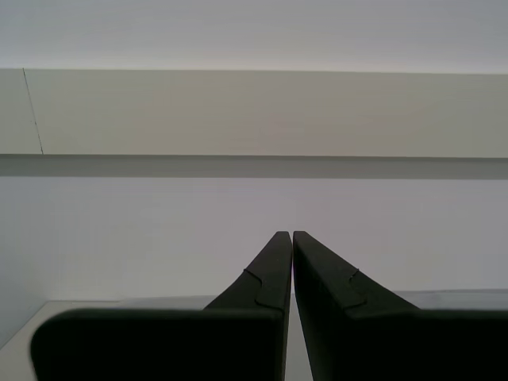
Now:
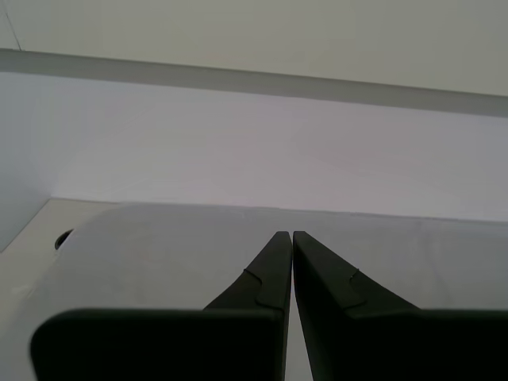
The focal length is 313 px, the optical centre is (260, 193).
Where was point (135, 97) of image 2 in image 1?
[140, 189]
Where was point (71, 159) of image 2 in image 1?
[74, 255]
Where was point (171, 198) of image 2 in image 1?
[174, 291]
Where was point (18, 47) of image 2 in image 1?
[41, 151]
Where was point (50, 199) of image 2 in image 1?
[47, 302]
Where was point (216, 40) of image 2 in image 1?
[213, 131]
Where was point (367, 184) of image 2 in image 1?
[372, 258]
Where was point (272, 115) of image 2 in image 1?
[270, 196]
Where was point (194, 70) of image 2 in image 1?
[194, 161]
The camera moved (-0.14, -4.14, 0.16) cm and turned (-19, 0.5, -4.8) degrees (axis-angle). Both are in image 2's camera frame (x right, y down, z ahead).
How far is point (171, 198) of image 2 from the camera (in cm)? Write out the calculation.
In image 1: (174, 291)
Lens distortion: small
Corrected for the turn = (174, 291) rotated by (19, -0.5, 4.8) degrees = (171, 177)
Parallax in y = 177 - 198 = -21 px
Pixels from centre = 177 - 193 = -16 px
Depth = (focal length · move down - pixels from centre · move ahead) / parallax = (313 · (-4.14) - (-16) · 0.16) / (-21) = (-1295.82 - (-2.56)) / (-21) = -1293.26 / (-21) = 61.6 cm
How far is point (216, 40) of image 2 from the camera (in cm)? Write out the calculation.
In image 1: (213, 131)
Lens distortion: small
Corrected for the turn = (213, 131) rotated by (19, -0.5, 4.8) degrees = (214, 6)
Parallax in y = 6 - 40 = -34 px
Pixels from centre = 6 - 193 = -187 px
Depth = (focal length · move down - pixels from centre · move ahead) / parallax = (313 · (-4.14) - (-187) · 0.16) / (-34) = (-1295.82 - (-29.92)) / (-34) = -1265.9 / (-34) = 37.2 cm
